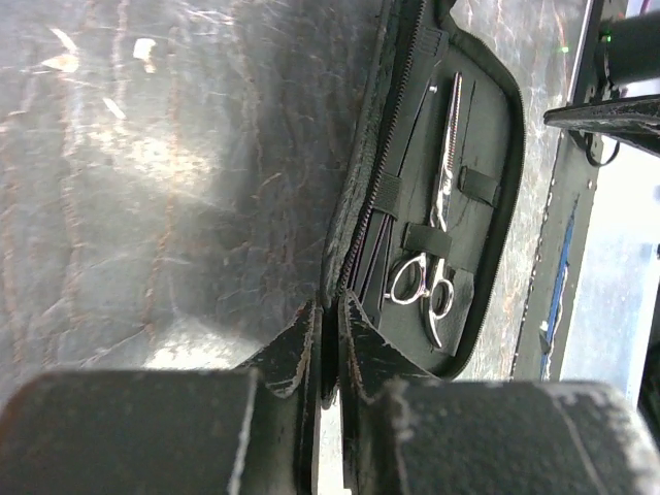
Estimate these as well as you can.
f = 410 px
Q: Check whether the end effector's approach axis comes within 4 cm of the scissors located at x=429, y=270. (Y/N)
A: N
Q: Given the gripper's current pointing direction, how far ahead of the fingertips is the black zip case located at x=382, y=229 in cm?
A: 6.5 cm
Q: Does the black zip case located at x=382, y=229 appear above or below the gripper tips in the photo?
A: above
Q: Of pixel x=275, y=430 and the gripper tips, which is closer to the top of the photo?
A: the gripper tips
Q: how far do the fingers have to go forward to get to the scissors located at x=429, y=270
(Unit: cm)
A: 6.5 cm
